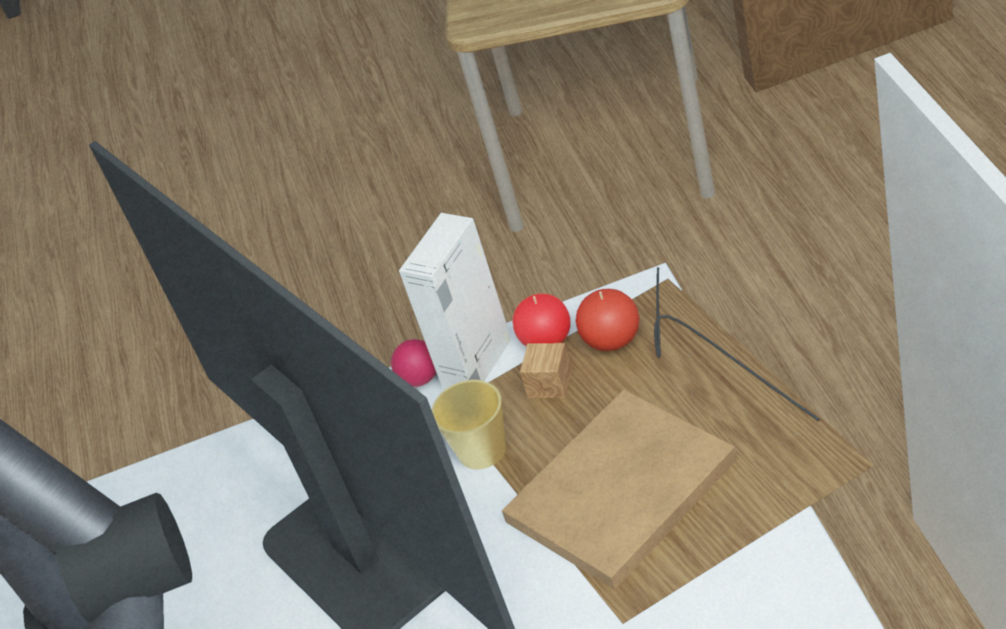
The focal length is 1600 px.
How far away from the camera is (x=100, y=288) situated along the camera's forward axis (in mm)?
3325

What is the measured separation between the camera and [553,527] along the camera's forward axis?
167.3 centimetres

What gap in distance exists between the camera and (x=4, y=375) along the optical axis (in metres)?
3.19

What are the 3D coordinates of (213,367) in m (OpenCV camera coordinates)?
(-0.327, 0.060, 1.806)

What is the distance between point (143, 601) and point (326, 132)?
2303 mm

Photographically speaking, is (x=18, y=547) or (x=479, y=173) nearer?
(x=18, y=547)

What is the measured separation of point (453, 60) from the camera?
11.910 feet

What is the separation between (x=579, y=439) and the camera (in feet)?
5.75

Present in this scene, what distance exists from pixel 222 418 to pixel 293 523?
1.22 m

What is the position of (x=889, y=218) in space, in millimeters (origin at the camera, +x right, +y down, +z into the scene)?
(490, -121, 2031)

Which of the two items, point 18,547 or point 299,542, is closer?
point 18,547

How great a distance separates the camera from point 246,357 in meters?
1.64

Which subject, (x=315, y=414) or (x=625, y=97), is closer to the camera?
(x=315, y=414)

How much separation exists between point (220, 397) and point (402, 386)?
1.79 meters

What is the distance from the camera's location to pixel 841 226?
2.95 m

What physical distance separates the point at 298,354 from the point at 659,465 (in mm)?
442

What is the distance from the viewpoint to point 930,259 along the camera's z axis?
6.349ft
